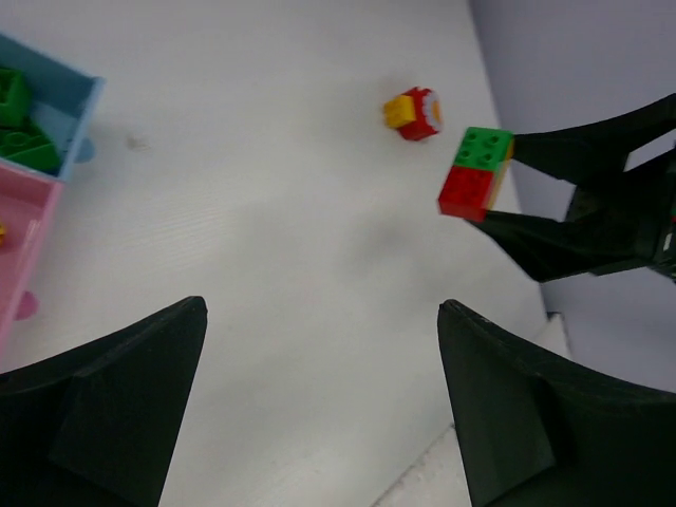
Horizontal position check: is the green lego at 26,147 right or left of the green studded plastic brick at 484,148 in the image?
Left
Is the green studded plastic brick at 484,148 narrow enough to fit between the fingers when they open to 5 centimeters?
Yes
